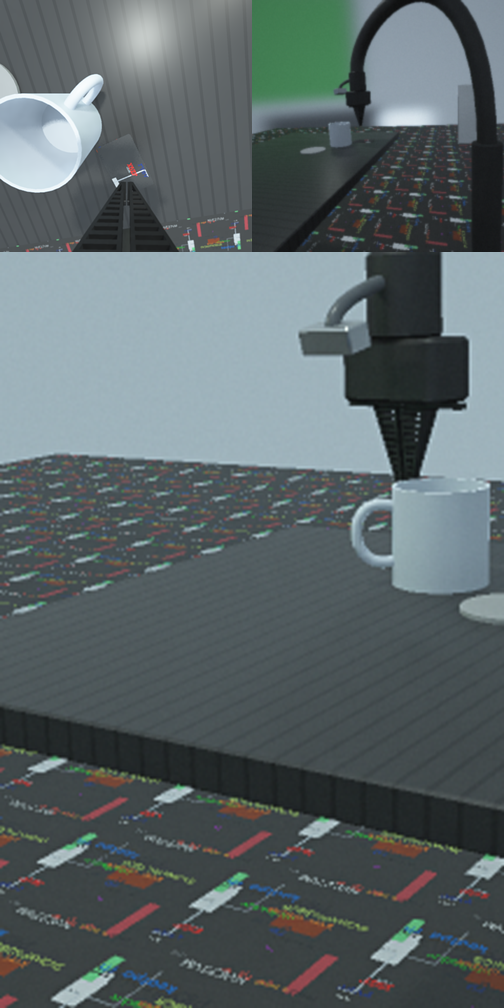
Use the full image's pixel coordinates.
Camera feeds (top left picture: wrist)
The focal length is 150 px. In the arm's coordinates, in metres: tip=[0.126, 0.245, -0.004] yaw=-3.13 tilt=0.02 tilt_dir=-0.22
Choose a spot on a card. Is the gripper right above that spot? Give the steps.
Card: at (124, 162)
Going straight down, the gripper lands at: (127, 158)
Offset right in the image: about -0.004 m
Offset up in the image: about -0.007 m
Image right, in the arm's axes = (cos(yaw), sin(yaw)) = (cos(-3.13), sin(-3.13)) = (-1.000, -0.012)
Image up, in the arm's axes = (-sin(yaw), cos(yaw)) = (0.012, -1.000)
Move = offset right * image right + offset up * image up = -0.004 * (-1.000, -0.012) + (-0.007) * (0.012, -1.000) = (0.004, 0.007) m
New position = tip + move = (0.126, 0.245) + (0.004, 0.007) = (0.130, 0.252) m
Length of the move = sqrt(0.004^2 + 0.007^2) = 0.008 m
Lined up (within 0.02 m)? 0.008 < 0.02, so yes
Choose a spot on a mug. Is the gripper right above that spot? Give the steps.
Mug: at (47, 135)
Going straight down, the gripper lands at: (127, 158)
Offset right in the image: about -0.111 m
Offset up in the image: about 0.032 m
Image right, in the arm's axes = (cos(yaw), sin(yaw)) = (cos(-3.13), sin(-3.13)) = (-1.000, -0.012)
Image up, in the arm's axes = (-sin(yaw), cos(yaw)) = (0.012, -1.000)
Move = offset right * image right + offset up * image up = -0.111 * (-1.000, -0.012) + 0.032 * (0.012, -1.000) = (0.111, -0.031) m
New position = tip + move = (0.126, 0.245) + (0.111, -0.031) = (0.237, 0.214) m
Length of the move = sqrt(0.111^2 + (-0.031)^2) = 0.115 m
Lined up (within 0.02 m)? 0.115 >= 0.02, so no
